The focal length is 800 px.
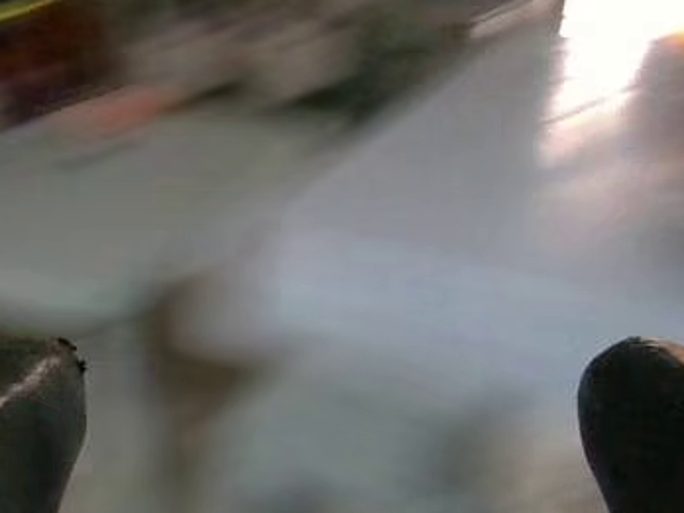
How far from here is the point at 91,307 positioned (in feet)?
2.790

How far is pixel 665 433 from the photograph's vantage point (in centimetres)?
8.5

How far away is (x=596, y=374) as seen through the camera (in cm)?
10.2

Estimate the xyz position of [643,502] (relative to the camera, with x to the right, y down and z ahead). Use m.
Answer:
(0.033, 0.027, 0.088)

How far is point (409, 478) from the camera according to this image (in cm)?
89.2

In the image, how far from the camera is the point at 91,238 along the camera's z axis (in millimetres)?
971

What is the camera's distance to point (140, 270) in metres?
0.906

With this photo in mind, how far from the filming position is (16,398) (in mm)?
77

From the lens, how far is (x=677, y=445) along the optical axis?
0.082 metres

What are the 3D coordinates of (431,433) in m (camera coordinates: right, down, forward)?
(0.099, 0.197, 0.889)

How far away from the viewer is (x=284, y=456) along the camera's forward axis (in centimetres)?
92.2

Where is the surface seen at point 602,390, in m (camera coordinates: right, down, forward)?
(0.032, 0.016, 0.099)
